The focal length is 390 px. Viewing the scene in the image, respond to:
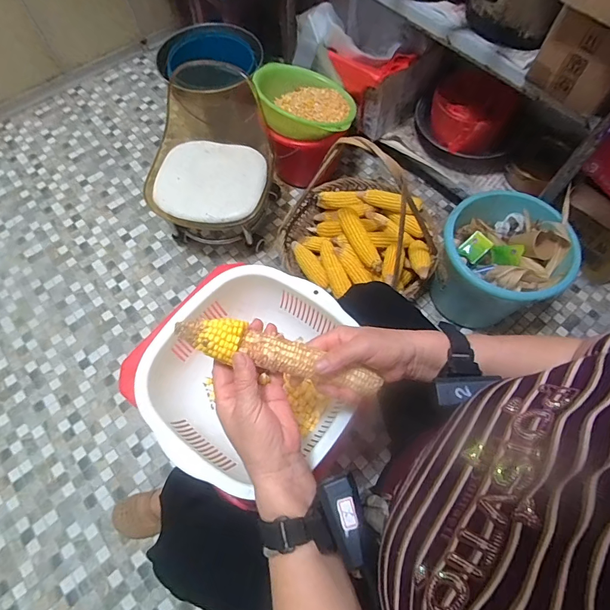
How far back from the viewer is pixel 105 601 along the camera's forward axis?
2.788ft

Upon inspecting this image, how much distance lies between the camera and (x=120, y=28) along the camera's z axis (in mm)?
1457

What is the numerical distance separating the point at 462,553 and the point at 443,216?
1107 millimetres

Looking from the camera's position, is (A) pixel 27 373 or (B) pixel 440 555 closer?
(B) pixel 440 555

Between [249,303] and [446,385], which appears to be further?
[249,303]

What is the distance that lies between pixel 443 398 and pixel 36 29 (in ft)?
5.851

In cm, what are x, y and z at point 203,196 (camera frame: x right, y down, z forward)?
(-27.2, -29.0, 104.5)

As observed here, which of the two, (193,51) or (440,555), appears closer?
(440,555)

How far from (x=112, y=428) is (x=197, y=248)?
55.0cm

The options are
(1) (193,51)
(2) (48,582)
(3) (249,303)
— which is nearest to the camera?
(3) (249,303)

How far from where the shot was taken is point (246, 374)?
0.373 m

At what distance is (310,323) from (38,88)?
1538mm

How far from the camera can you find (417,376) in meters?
0.435

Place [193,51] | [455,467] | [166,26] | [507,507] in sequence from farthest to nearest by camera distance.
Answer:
[166,26], [193,51], [455,467], [507,507]

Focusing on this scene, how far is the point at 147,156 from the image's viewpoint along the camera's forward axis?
1.363 metres

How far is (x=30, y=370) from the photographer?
1064 mm

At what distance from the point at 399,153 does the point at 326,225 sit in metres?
0.350

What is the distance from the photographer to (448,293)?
43.64 inches

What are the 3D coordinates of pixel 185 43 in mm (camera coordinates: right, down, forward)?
(-339, -740, 1108)

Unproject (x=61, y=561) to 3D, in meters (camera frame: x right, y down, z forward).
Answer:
(-0.551, 0.581, 0.884)

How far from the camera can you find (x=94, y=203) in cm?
127.8

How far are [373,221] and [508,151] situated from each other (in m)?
0.415

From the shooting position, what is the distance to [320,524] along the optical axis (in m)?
0.330
